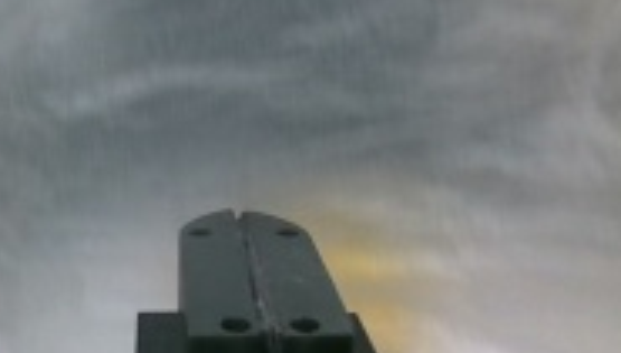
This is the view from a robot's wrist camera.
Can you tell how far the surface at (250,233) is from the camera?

About 11.2 cm.

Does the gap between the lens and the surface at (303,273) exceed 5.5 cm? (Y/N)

Y.

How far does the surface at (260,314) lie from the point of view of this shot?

About 8.4 cm.

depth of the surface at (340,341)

About 8.0 cm.

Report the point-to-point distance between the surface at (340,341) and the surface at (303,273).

About 1.5 cm.

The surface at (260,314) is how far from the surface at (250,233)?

About 2.9 cm.

